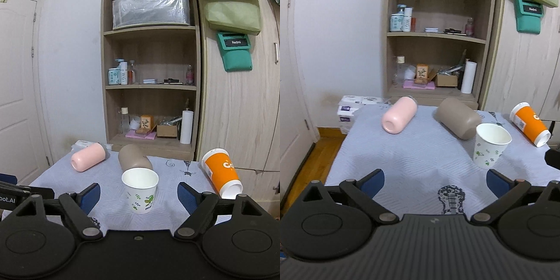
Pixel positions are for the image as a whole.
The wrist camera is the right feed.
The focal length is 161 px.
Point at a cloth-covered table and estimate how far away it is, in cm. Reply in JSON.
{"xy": [410, 155], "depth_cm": 34.3}
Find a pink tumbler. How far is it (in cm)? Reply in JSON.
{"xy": [399, 115], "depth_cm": 37.5}
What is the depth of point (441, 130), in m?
0.429
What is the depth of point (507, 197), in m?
0.072
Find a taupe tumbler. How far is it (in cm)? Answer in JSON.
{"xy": [458, 120], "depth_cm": 37.7}
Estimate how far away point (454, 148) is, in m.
0.374
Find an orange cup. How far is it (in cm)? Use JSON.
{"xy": [529, 124], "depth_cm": 41.7}
